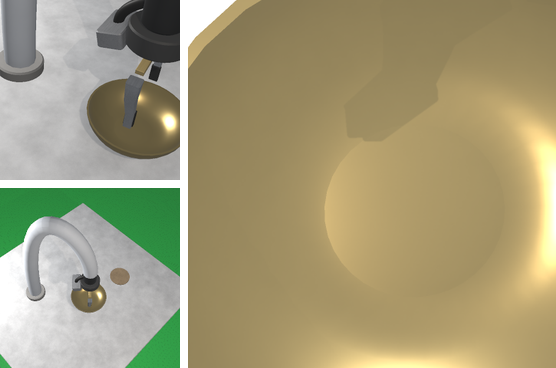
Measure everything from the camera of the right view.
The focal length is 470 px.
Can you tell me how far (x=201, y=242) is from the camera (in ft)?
0.507

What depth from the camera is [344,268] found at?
0.578ft

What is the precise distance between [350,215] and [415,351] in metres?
0.057

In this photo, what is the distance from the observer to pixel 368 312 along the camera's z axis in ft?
0.589

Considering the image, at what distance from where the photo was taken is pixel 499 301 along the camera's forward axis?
0.176 metres

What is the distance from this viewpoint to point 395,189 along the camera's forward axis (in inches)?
6.64

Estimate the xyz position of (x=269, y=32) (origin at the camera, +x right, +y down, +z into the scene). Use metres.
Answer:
(-0.028, -0.041, 0.132)

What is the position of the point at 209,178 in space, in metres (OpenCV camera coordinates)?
(-0.050, -0.002, 0.151)

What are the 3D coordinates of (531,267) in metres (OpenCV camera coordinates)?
(0.059, 0.031, 0.172)

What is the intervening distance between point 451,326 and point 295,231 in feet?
0.225

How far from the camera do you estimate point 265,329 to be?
0.550 ft

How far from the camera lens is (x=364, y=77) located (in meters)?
0.155

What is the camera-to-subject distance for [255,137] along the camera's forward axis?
15.5 cm

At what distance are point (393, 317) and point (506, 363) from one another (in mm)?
44

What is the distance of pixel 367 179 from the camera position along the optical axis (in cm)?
16.8
